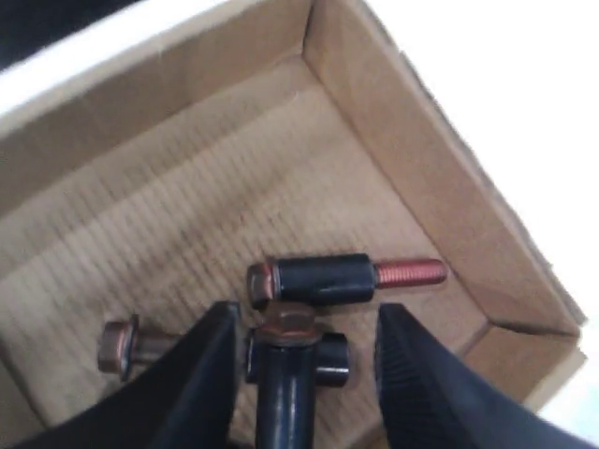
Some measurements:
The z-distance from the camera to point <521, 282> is 15.7 cm.
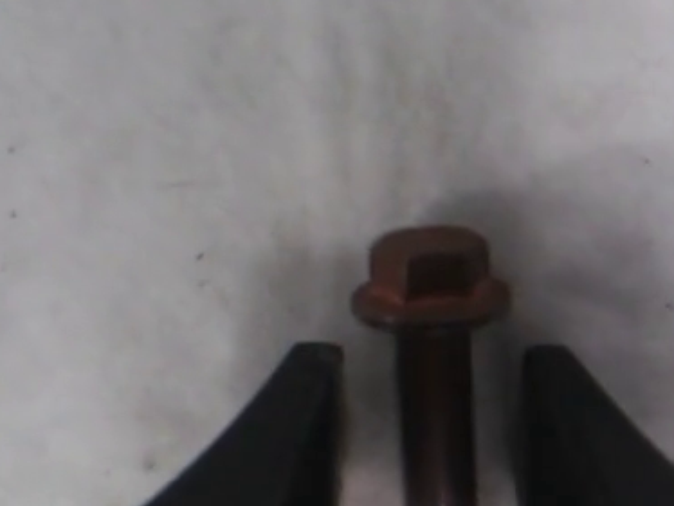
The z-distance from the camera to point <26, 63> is 13.0 cm.
